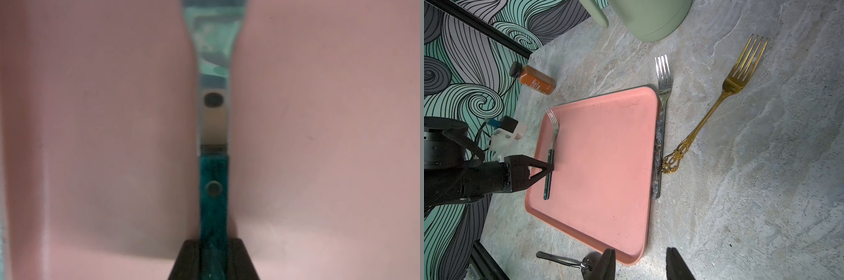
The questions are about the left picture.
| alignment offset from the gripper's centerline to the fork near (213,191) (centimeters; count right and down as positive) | +0, -3 |
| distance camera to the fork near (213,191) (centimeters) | 8 |
